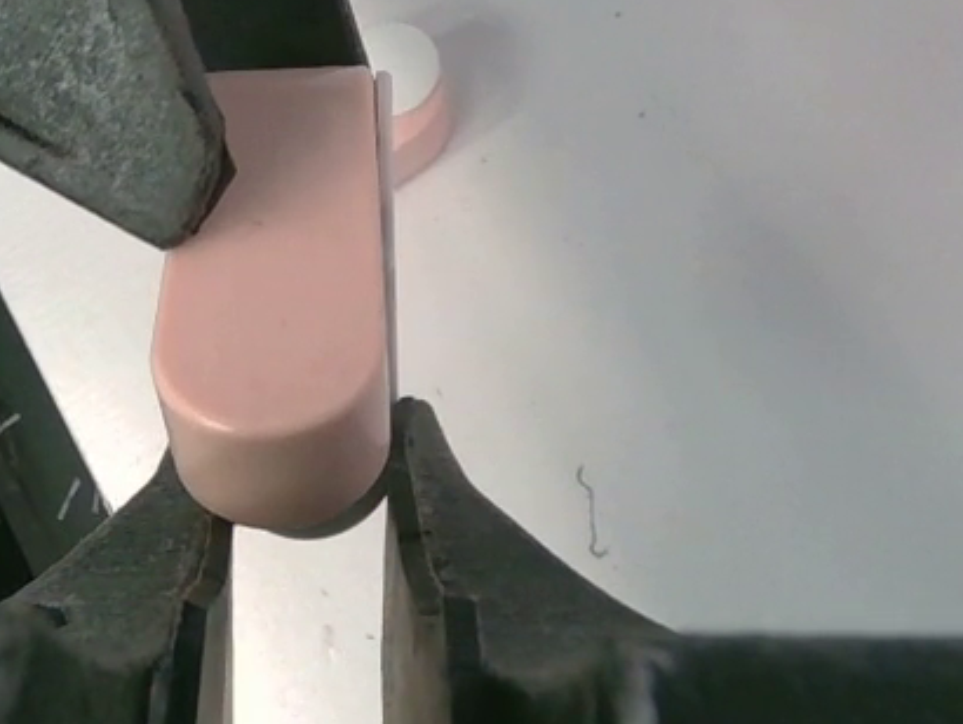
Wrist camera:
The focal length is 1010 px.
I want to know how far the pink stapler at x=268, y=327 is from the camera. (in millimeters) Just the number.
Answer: 93
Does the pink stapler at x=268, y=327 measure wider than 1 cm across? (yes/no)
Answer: Yes.
